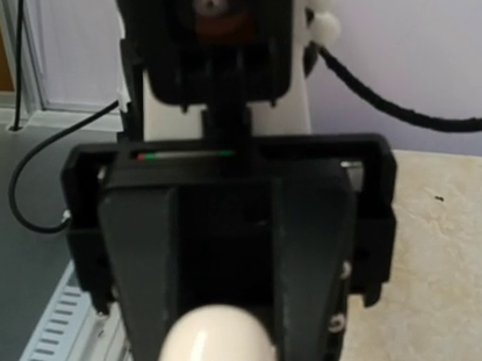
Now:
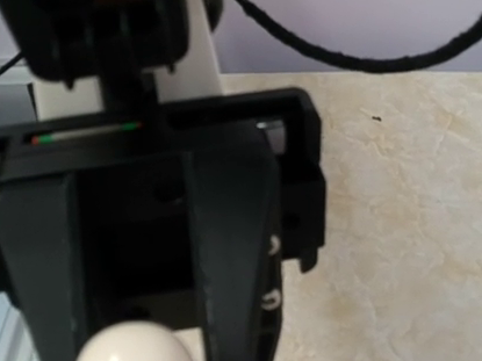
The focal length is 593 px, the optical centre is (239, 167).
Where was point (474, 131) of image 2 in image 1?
out of view
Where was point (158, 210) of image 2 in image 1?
moved
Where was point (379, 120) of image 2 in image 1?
[441, 200]
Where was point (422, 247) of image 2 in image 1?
[475, 325]
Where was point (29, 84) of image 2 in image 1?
[109, 132]
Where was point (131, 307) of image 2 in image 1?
hidden
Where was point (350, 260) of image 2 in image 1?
[405, 331]
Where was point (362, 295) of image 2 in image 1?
out of view
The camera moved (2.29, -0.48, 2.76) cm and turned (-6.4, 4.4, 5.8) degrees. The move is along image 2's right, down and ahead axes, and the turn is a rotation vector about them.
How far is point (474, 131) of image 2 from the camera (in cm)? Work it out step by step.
Same point in image 1: out of view, so can't triangulate
Depth: about 58.1 cm
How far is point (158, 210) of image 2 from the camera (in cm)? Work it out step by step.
Same point in image 1: it moved, so can't triangulate
Depth: about 14.8 cm
